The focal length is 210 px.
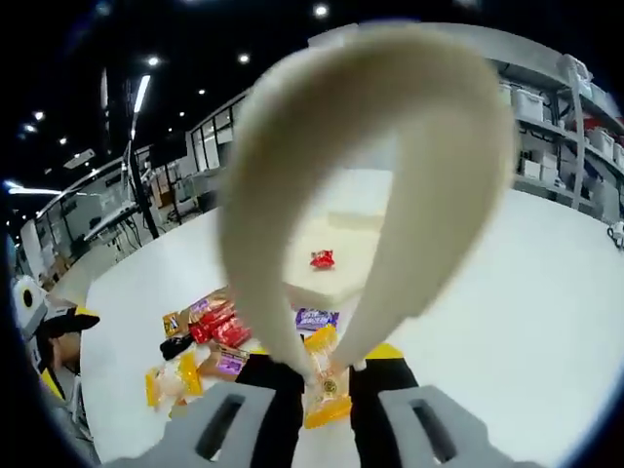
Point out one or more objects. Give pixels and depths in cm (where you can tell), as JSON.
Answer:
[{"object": "container", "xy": [336, 286], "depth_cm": 23.3}, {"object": "yellow snack packet", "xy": [327, 392]}]

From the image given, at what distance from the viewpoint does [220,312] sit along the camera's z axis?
0.661ft

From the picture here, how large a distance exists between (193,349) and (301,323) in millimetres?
124

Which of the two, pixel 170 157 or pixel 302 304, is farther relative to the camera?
pixel 170 157

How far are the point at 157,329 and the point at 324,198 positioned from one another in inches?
19.65

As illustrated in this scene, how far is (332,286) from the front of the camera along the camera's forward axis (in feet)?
0.770

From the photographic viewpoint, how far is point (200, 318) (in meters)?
0.196

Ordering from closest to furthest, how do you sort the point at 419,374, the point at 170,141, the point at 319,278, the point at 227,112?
the point at 419,374
the point at 319,278
the point at 170,141
the point at 227,112

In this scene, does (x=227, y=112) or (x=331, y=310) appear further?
(x=227, y=112)

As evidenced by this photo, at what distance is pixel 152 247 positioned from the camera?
0.442 meters

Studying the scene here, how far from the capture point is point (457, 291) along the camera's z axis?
0.677ft

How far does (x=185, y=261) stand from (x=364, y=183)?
1.959ft

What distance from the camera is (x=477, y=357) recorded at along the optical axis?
127mm

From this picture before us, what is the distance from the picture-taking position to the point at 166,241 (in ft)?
1.524

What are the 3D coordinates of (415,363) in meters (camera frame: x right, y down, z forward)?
(0.079, 0.102, 0.143)

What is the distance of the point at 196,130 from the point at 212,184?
3033 mm

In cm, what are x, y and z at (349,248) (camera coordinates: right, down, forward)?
(3.8, 0.6, 30.2)

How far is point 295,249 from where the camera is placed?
32.0cm
